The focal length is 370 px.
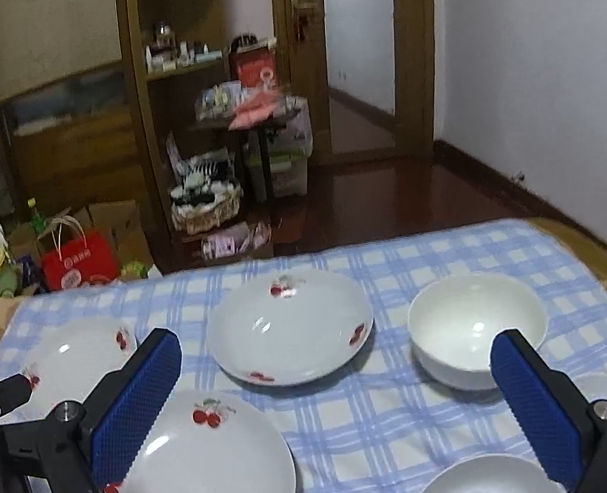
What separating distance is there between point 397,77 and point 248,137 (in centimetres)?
95.3

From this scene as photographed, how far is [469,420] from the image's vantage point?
0.908ft

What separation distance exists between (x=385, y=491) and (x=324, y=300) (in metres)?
0.252

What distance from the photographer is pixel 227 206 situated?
136.2 centimetres

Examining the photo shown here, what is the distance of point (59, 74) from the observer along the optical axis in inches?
41.23

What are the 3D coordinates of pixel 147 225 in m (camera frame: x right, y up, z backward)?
(-0.652, 0.081, -1.435)

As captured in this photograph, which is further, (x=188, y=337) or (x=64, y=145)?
(x=64, y=145)

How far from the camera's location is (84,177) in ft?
4.333

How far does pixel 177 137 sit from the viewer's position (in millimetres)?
1478

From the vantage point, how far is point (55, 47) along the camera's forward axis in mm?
989

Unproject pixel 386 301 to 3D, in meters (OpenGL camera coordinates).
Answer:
(0.099, -0.067, -0.430)

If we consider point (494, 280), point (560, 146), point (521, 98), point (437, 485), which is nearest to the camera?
point (437, 485)

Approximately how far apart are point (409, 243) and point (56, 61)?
1381mm

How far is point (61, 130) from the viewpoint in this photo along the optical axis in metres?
1.226

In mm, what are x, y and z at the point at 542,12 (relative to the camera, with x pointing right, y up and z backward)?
(939, 933, -1014)

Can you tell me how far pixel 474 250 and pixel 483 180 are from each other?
1.479m

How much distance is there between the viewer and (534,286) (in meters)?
0.400

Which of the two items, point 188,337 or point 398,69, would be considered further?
point 398,69

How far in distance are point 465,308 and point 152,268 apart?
1211 mm

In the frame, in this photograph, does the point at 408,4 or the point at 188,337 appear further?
the point at 408,4

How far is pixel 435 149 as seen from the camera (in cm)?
215.5

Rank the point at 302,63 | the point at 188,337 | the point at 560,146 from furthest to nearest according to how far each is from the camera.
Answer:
the point at 302,63 → the point at 560,146 → the point at 188,337

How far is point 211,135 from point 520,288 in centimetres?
147.0
